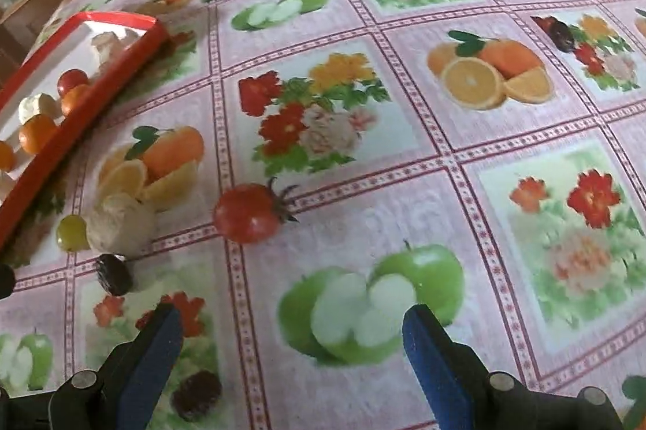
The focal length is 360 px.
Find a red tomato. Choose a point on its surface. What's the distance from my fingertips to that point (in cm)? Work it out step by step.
Where the fingertips would meet: at (291, 312), depth ≈ 12.9 cm
Red tomato: at (247, 211), depth ≈ 15.9 cm
Ahead = object depth - fingertip depth = 15.9 - 12.9 = 3.0 cm
Right of the fingertips ≈ -2.0 cm
Down from the fingertips ≈ -3.8 cm
Total distance = √(ahead² + right² + down²) = √(3.0² + (-2.0)² + (-3.8)²) = 5.2 cm
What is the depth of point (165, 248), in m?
0.192
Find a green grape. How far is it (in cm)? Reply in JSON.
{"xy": [73, 231], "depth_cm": 19.7}
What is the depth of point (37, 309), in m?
0.197
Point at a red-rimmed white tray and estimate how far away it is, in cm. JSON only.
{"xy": [19, 182], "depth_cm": 21.0}
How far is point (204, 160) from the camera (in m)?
0.212
